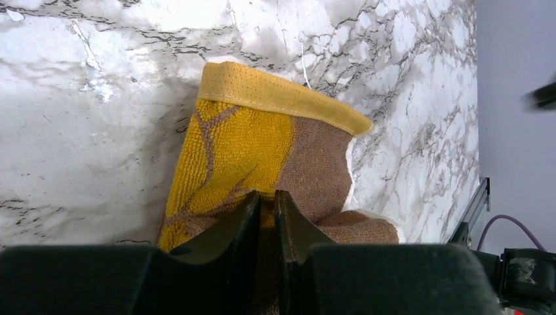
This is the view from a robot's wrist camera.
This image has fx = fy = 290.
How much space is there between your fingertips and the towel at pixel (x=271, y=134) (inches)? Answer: 1.3 in
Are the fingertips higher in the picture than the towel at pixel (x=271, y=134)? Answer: no
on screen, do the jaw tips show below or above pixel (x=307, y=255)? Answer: above
